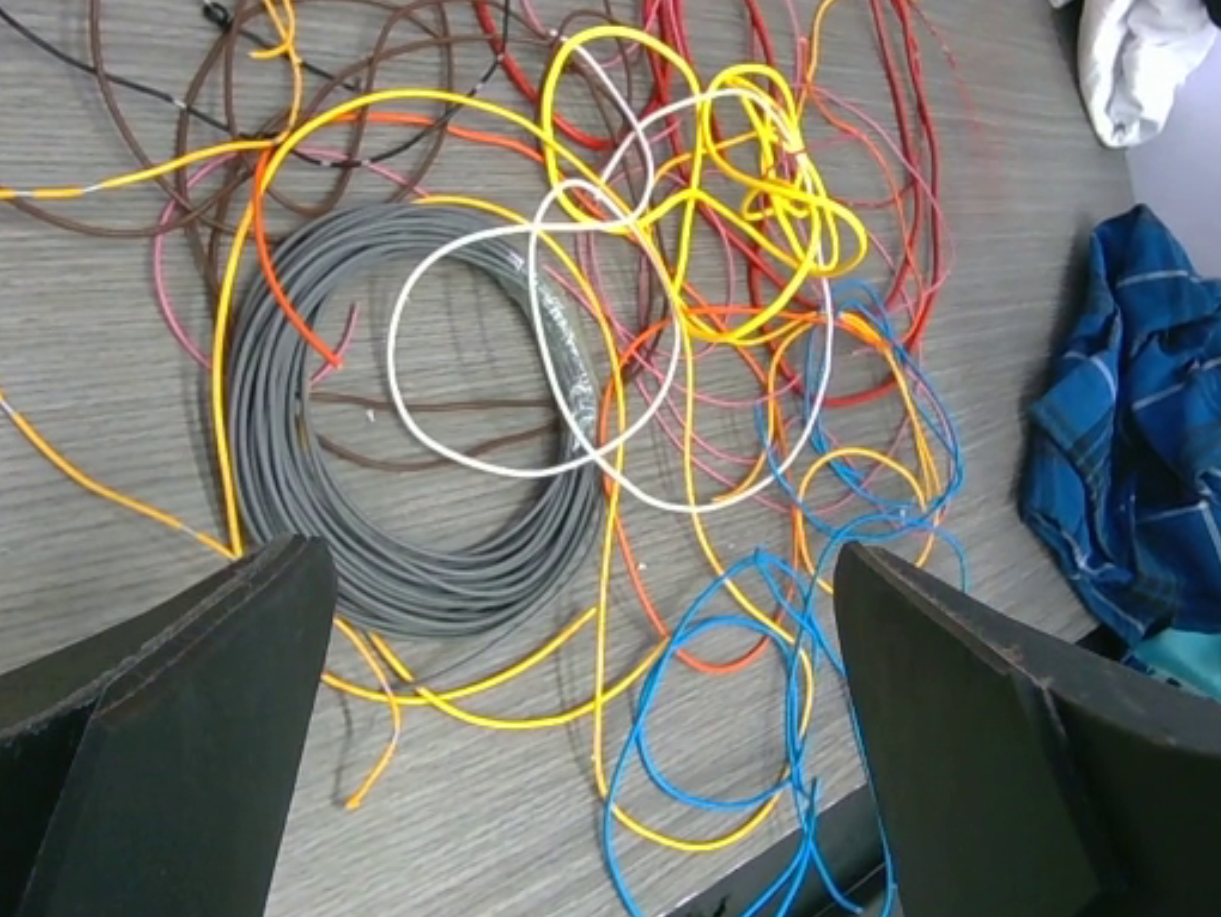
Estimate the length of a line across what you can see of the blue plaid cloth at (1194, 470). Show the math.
True span ≈ 19.7 cm
Edge pixels: (1194, 274), (1194, 630)
Span in the image = 630 - 274 = 356 px
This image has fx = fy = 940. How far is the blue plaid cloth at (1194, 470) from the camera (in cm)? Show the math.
Distance = focal length × true span / span in the image = 940 × 19.7 / 356 = 52.0 cm
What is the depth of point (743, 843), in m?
0.325
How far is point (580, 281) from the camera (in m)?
0.305
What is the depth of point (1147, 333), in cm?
52.5
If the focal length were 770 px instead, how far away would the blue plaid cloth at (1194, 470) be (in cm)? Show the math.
Distance = focal length × true span / span in the image = 770 × 19.7 / 356 = 42.6 cm
